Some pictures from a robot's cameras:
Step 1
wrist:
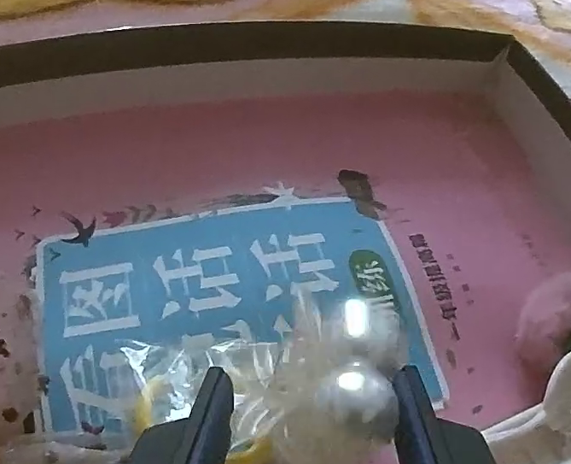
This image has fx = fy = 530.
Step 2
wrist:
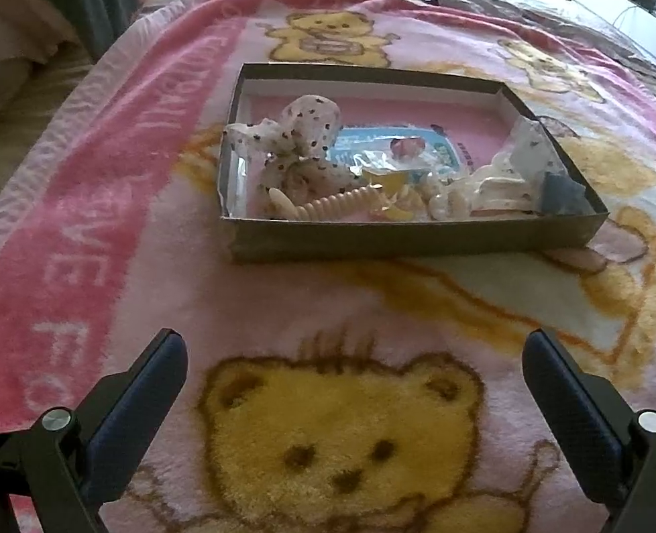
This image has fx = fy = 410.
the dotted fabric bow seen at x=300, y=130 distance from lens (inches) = 11.9
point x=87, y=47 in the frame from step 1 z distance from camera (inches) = 7.3
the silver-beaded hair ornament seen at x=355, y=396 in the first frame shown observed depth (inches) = 4.1
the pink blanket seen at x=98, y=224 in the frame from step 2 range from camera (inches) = 10.8
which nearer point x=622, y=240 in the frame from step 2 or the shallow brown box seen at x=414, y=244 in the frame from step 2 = shallow brown box seen at x=414, y=244 in the frame from step 2
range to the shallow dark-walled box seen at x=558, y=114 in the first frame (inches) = 8.4
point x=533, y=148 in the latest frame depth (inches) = 11.1
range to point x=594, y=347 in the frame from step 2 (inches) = 9.5
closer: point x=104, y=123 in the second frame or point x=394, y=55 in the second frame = point x=104, y=123 in the second frame
